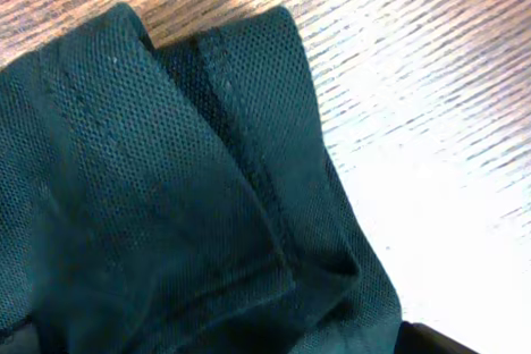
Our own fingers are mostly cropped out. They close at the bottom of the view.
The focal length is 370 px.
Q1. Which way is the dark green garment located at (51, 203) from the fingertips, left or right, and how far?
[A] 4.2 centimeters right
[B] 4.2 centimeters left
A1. B

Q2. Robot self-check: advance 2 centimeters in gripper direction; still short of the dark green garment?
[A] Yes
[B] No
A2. B

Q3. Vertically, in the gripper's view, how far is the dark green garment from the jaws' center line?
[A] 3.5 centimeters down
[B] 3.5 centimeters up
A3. B

